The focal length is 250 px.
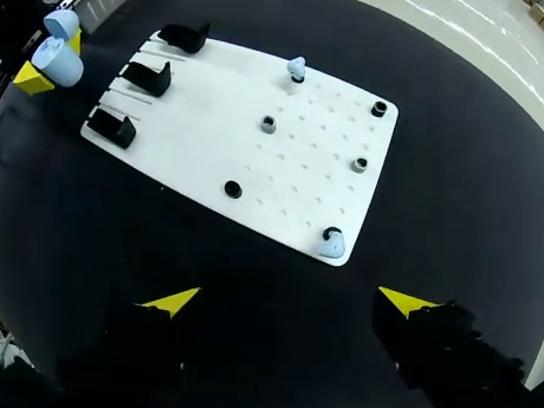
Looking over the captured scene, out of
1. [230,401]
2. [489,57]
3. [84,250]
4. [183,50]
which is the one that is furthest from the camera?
[489,57]

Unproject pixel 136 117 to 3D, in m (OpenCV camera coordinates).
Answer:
(-0.134, -0.083, 0.209)

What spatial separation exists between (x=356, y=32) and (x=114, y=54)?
0.313m

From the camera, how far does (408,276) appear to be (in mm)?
182

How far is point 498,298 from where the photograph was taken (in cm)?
17.1

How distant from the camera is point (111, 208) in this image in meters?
0.197

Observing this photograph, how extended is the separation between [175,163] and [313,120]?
123 mm

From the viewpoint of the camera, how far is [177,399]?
0.534 feet

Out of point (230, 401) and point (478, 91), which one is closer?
point (230, 401)

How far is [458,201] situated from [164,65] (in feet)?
0.976

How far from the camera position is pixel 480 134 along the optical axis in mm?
209

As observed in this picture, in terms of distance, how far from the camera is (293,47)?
23.0 centimetres

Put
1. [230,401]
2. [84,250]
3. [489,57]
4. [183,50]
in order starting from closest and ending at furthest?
[230,401] < [84,250] < [183,50] < [489,57]

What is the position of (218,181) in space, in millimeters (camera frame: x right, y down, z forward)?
(-43, -18, 195)

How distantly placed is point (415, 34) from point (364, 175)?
245mm

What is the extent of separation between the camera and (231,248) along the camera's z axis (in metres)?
0.189

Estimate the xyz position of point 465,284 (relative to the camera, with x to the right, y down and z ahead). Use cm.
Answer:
(18.2, 7.8, 17.7)

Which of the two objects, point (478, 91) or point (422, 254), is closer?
point (422, 254)

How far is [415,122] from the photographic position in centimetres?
21.1

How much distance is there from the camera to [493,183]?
0.644 ft

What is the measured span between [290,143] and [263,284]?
0.113m

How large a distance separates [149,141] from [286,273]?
0.543 ft

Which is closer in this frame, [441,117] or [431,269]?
[431,269]
